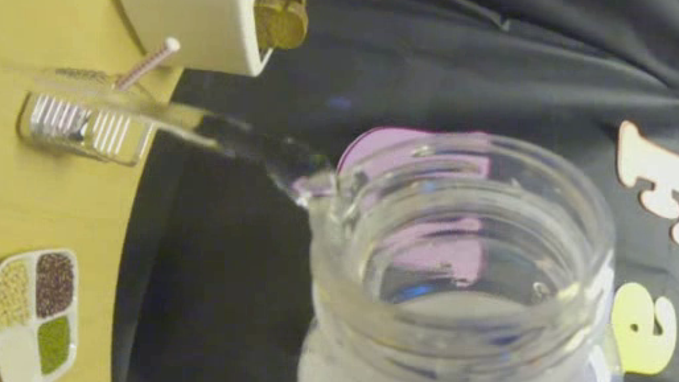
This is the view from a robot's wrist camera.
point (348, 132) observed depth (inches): 31.3
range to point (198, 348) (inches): 25.6
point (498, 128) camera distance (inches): 32.6
